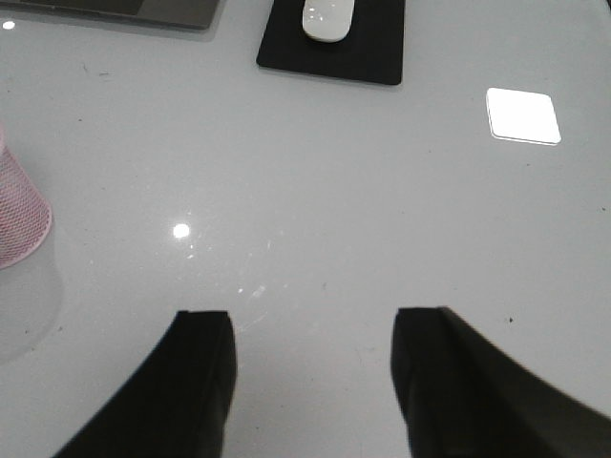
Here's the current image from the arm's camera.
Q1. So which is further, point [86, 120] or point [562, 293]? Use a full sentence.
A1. In this photo, of point [86, 120] and point [562, 293], the more distant one is point [86, 120].

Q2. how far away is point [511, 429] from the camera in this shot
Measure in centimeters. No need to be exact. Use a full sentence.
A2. The estimated depth of point [511, 429] from the camera is 7 cm.

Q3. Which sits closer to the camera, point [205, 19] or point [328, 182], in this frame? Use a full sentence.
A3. Between point [205, 19] and point [328, 182], the one closer to the camera is point [328, 182].

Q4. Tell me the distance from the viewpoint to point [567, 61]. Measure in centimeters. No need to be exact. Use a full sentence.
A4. Seen from the camera, point [567, 61] lies at a depth of 57 cm.

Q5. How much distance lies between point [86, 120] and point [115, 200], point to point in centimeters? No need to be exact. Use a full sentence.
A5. The direct distance between point [86, 120] and point [115, 200] works out to 11 cm.

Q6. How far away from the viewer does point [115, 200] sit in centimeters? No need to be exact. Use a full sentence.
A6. Measured from the camera, point [115, 200] is 42 cm away.

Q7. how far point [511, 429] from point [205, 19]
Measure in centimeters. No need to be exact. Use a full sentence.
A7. As the crow flies, point [511, 429] to point [205, 19] is 56 cm.

